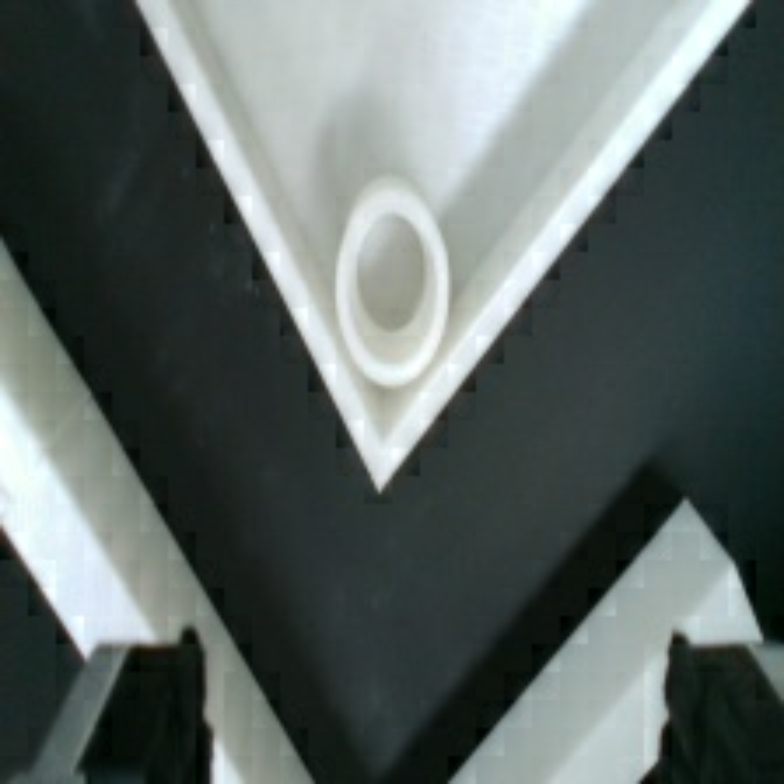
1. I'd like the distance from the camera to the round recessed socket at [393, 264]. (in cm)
Depth: 18.4cm.
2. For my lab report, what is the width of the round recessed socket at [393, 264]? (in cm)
Something like 3.2cm.
